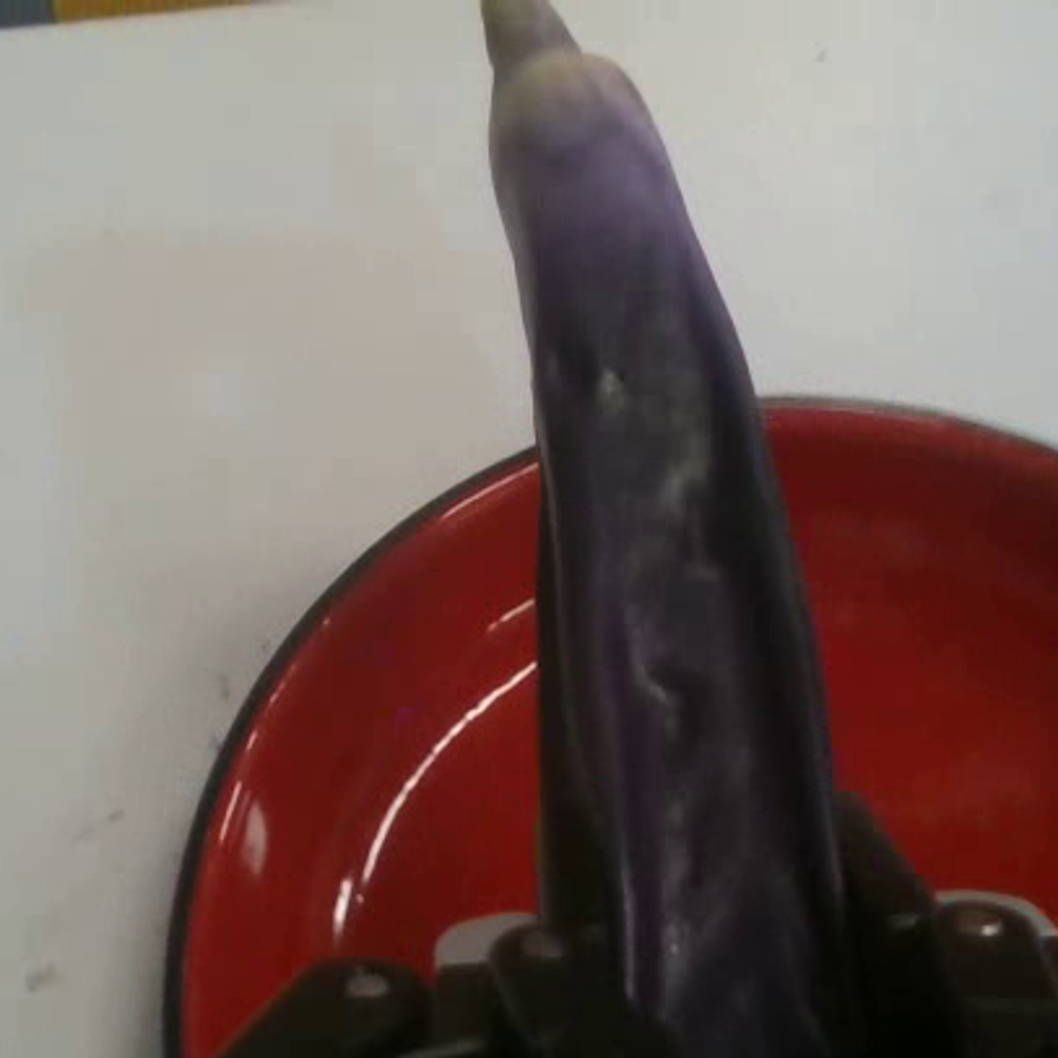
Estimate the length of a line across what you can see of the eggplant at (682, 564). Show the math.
Real size ≈ 2.7 cm
Endpoints: (539, 581), (792, 551)
Size in the image = √((792 - 539)² + (581 - 551)²) = 255 px
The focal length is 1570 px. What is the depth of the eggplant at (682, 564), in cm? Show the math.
Depth = focal length × real size / size in the image = 1570 × 2.7 / 255 = 16.6 cm
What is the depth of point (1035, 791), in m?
0.338
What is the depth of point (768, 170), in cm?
42.3
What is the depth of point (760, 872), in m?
0.156
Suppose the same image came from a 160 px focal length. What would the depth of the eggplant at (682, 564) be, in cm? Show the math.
Depth = focal length × real size / size in the image = 160 × 2.7 / 255 = 1.7 cm
